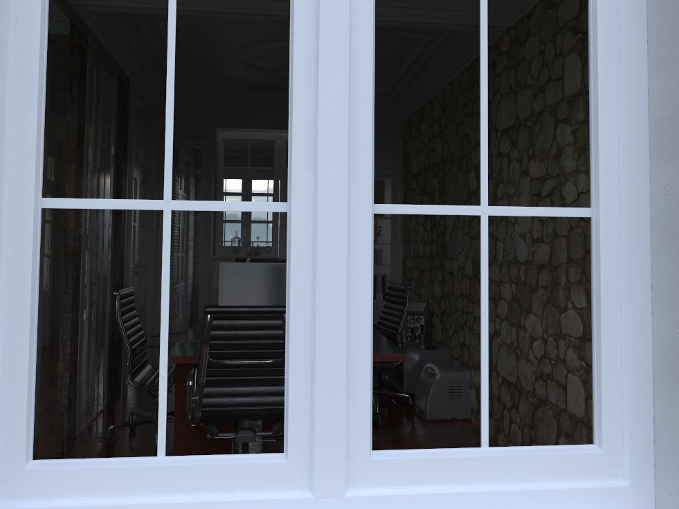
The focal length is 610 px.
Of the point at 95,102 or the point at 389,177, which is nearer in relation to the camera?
the point at 95,102

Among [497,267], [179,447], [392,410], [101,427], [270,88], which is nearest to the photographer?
[179,447]

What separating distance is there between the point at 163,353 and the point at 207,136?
579cm

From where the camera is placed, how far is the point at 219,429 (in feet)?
12.1

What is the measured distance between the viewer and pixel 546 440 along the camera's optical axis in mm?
3529

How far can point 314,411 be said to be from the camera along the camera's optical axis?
1.37 m

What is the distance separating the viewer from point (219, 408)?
123 inches

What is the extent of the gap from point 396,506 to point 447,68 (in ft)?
14.6

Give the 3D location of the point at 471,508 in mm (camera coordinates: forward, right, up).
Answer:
(1418, 295, -570)

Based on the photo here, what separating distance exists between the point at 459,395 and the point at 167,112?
3.92 meters

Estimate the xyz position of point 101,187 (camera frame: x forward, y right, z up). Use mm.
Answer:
(4704, -1841, 517)

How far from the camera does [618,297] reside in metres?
1.47

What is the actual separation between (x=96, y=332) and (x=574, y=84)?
3.75 m

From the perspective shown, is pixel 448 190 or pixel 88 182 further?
pixel 88 182

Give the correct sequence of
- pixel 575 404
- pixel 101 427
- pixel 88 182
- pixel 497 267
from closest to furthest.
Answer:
1. pixel 575 404
2. pixel 497 267
3. pixel 101 427
4. pixel 88 182

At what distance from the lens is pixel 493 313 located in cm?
432

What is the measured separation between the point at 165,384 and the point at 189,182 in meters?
8.82

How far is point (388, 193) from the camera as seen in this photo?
318 inches

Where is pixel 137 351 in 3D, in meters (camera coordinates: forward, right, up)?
(4.12, -1.35, -0.65)

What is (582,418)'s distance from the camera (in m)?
3.15

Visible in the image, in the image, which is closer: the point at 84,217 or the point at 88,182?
the point at 84,217

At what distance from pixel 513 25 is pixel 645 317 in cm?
299

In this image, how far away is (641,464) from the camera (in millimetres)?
1466
